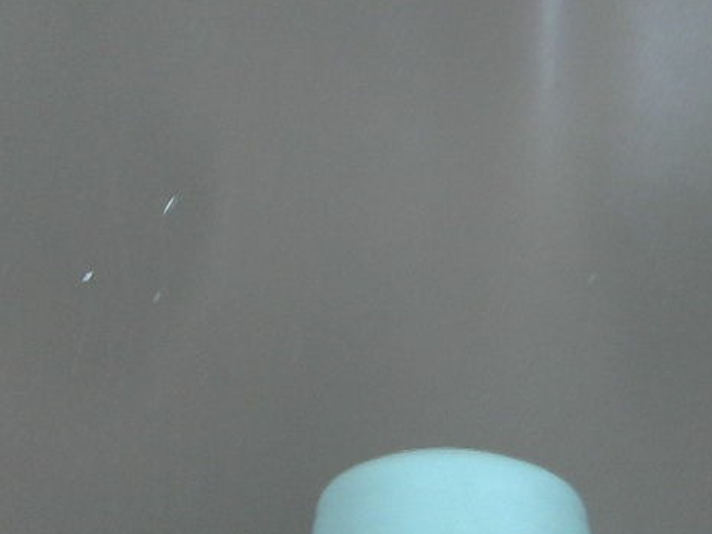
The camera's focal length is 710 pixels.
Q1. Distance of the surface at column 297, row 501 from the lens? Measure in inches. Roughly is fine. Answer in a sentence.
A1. The surface at column 297, row 501 has a depth from the camera of 12 in.

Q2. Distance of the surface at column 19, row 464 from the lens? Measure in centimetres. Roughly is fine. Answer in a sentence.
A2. The surface at column 19, row 464 appears at a camera distance of 29 cm.

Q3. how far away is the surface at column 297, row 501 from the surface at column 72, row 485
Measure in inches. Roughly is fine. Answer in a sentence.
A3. The segment joining the surface at column 72, row 485 and the surface at column 297, row 501 has a length of 4 in.

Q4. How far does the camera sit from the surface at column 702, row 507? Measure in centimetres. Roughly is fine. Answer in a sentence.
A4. Looking through the camera, the surface at column 702, row 507 is about 33 cm away.

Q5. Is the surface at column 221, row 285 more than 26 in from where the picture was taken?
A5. No.

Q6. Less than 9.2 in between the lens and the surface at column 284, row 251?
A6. No.

